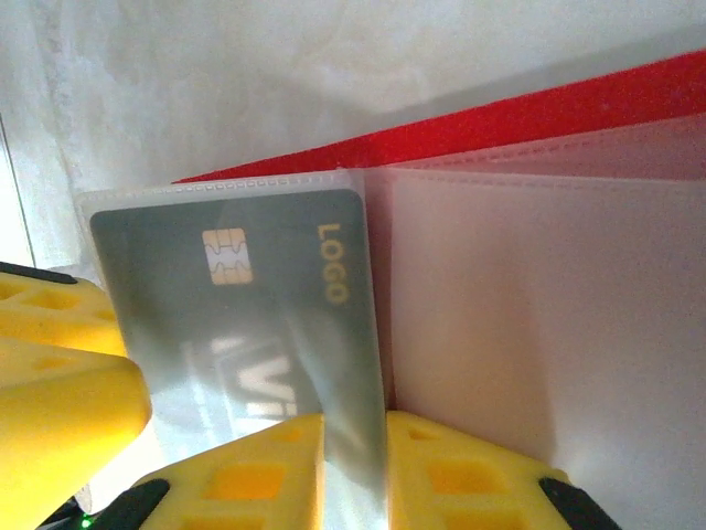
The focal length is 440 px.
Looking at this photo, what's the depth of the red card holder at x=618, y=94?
roughly 5.3 cm

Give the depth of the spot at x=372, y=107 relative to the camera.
roughly 8.1 cm

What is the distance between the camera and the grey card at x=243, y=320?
roughly 9.2 cm

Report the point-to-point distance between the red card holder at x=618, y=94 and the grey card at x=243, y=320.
roughly 7.5 cm

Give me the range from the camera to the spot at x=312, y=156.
roughly 9.5 cm

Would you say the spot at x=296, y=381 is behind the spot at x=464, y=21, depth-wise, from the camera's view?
yes

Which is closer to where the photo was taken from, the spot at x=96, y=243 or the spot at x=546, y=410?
the spot at x=546, y=410

